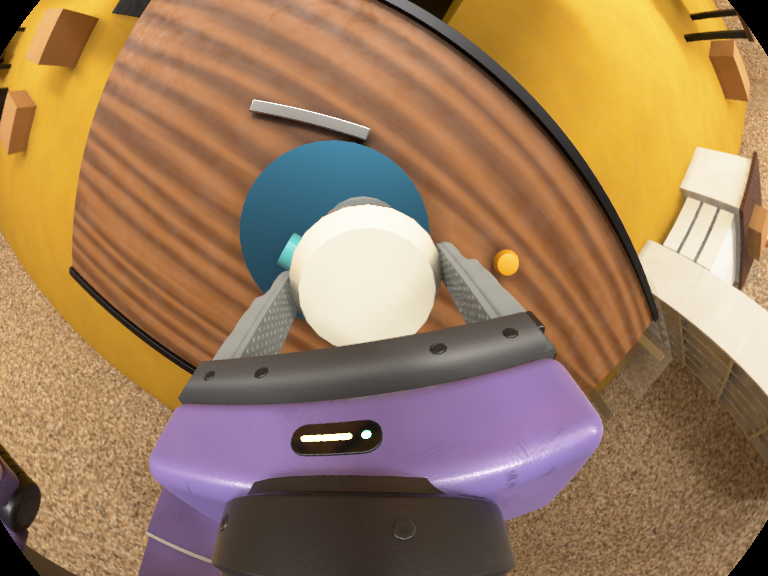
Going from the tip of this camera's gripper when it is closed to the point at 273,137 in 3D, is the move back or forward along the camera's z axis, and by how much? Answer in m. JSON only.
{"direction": "forward", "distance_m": 0.122}

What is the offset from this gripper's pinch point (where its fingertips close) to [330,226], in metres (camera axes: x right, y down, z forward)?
(-0.017, -0.023, -0.040)

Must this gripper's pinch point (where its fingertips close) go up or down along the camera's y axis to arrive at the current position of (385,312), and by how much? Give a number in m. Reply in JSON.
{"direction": "down", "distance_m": 0.025}

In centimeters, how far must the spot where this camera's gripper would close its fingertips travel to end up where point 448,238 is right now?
23.5

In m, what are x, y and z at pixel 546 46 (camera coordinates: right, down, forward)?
(0.832, -1.236, 0.803)

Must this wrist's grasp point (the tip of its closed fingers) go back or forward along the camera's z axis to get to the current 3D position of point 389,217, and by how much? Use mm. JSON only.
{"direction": "back", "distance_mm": 37}

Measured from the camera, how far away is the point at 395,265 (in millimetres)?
148

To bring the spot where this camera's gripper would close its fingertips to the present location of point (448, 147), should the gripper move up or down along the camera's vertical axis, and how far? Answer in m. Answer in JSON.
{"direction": "up", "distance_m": 0.180}

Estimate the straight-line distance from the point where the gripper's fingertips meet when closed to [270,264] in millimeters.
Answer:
220

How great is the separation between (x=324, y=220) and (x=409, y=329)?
0.274 ft

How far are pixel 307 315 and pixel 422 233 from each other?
84 millimetres

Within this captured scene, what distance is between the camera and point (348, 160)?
0.978ft

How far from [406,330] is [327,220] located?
8.2cm

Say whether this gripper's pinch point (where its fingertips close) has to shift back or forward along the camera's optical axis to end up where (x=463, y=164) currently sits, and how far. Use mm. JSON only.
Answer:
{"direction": "forward", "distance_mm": 153}

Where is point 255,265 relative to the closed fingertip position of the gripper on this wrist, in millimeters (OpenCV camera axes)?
(-169, -21, 165)

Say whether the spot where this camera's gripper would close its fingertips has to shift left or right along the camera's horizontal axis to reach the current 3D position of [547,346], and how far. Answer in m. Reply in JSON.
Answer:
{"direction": "right", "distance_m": 0.054}

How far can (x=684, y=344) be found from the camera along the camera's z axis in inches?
41.81

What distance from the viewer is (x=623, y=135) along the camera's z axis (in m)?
0.988

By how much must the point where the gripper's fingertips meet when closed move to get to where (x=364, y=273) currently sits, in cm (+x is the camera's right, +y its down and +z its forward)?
(0.1, 0.3, -3.7)

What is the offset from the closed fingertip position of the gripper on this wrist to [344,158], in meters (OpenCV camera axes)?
(-0.035, -0.145, 0.112)
